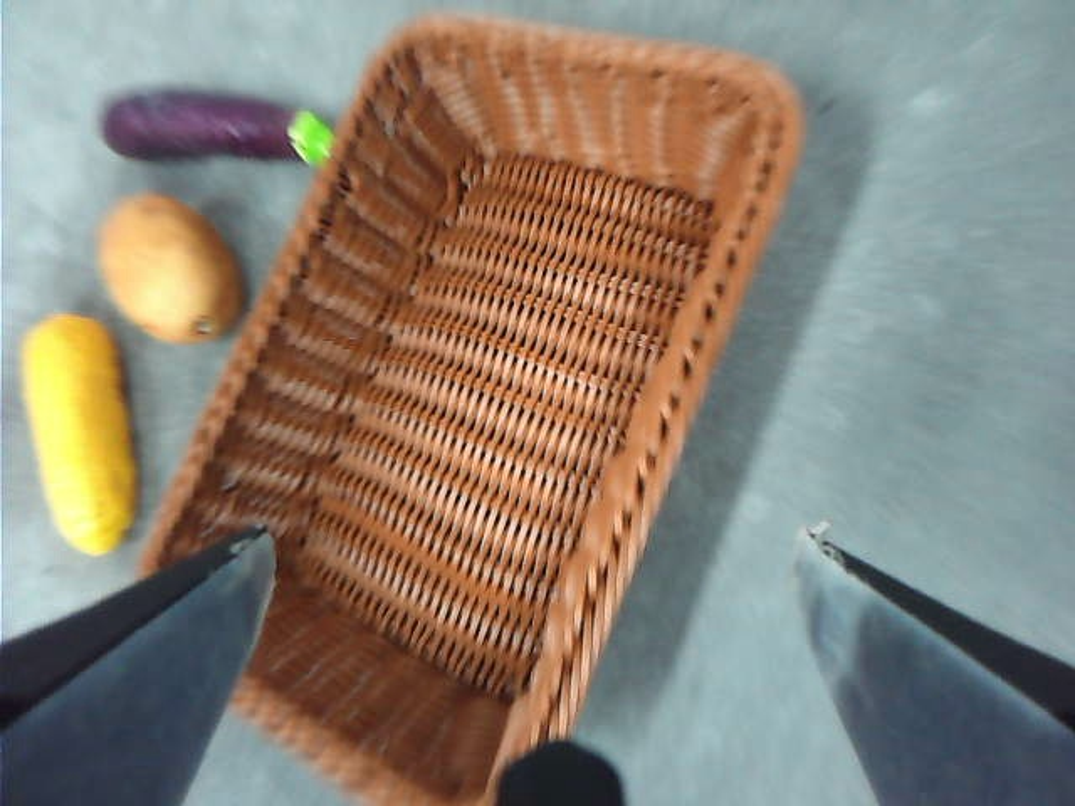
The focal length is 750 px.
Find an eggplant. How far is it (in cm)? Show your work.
Position in the image: (162, 125)
Edges: (216, 154), (218, 95)
Size in pixels = sqrt((218 - 216)^2 + (154 - 95)^2) = 59 px
Real size ≈ 3.0 cm
Depth = focal length * real size / size in pixels = 750 * 3.0 / 59 = 38.1 cm
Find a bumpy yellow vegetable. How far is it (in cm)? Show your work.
Position in the image: (73, 385)
Edges: (62, 314), (98, 553)
Size in pixels = sqrt((98 - 62)^2 + (553 - 314)^2) = 242 px
Real size ≈ 13.0 cm
Depth = focal length * real size / size in pixels = 750 * 13.0 / 242 = 40.3 cm
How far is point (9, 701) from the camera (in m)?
0.062
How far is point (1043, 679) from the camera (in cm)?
7.0
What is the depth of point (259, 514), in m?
0.341
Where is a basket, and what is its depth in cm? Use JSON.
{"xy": [454, 403], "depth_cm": 34.1}
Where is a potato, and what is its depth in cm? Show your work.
Position in the image: (170, 269)
Edges: (121, 203), (214, 336)
Size in pixels = sqrt((214 - 121)^2 + (336 - 203)^2) = 162 px
Real size ≈ 8.4 cm
Depth = focal length * real size / size in pixels = 750 * 8.4 / 162 = 38.9 cm
